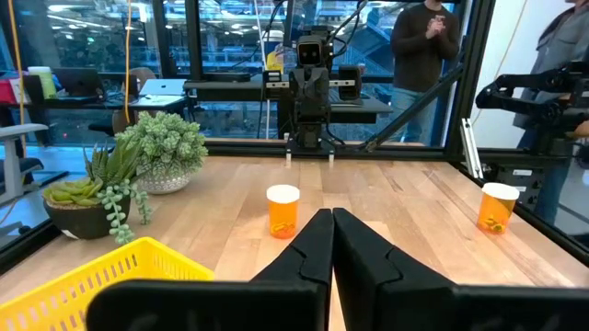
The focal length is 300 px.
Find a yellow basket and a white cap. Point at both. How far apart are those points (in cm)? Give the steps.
Yellow basket: pixel (50, 308), depth ≈ 24.8 cm
White cap: pixel (281, 193), depth ≈ 40.9 cm
Difference across the image ≈ 20.4 cm
Depth difference = 40.9 - 24.8 = 16.1 cm
Straight-line distance = sqrt(difference across the image^2 + depth difference^2) = sqrt(20.4^2 + 16.1^2) = 26.0 cm
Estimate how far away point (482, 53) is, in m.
0.660
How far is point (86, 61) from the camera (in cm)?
295.1
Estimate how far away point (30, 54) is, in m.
2.931
